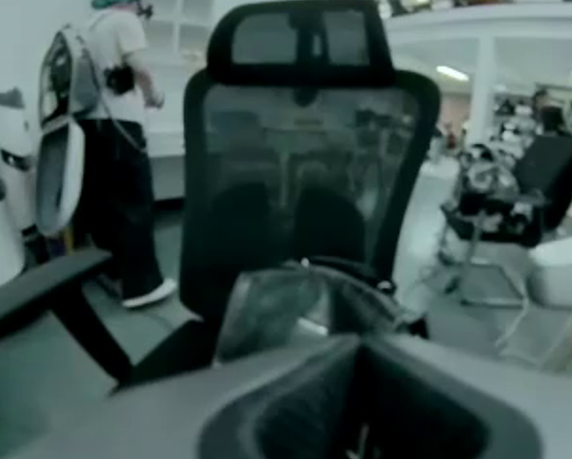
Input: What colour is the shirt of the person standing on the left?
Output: White
Input: For this image, determine the depth of the bag located at 292,304. Tell me briefly.
Output: The camera is 346 mm from the bag located at 292,304.
Input: Find which of the point at 413,177 and the point at 464,38 lies farther from the camera. Tell me briefly.
Output: It's the point at 464,38.
Input: By how much does the camera's distance to the point at 508,300 exceed its distance to the point at 525,344? Tell me briefly.
Output: Roughly 286 mm.
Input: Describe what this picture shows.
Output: A dark mesh-backed office chair with a headrest faces the camera in a cluttered room, with a dark, shiny bag-like item in front of its backrest, a person standing at the left and equipment and another chair at the right.
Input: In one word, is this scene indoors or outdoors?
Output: Indoors
